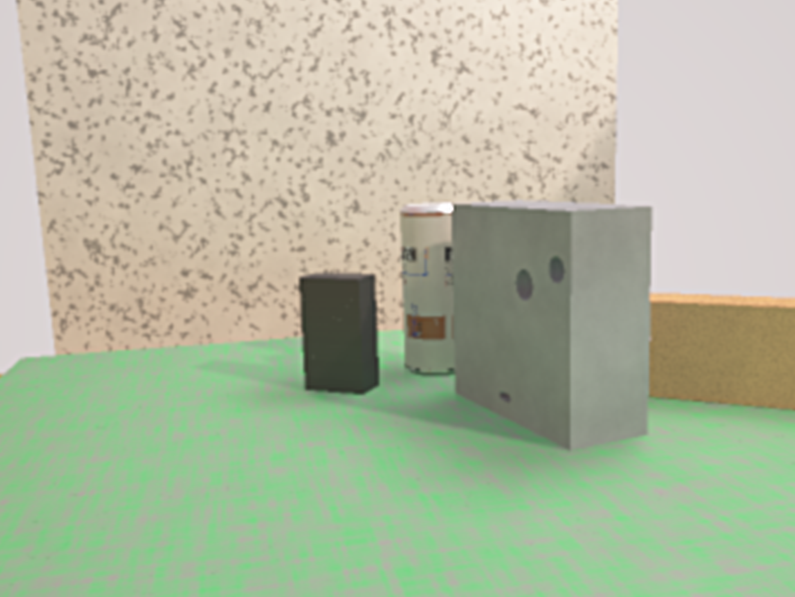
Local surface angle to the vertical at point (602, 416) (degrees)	0
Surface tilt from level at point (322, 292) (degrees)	90
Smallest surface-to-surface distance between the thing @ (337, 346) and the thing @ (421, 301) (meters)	0.04
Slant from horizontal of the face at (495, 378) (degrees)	90
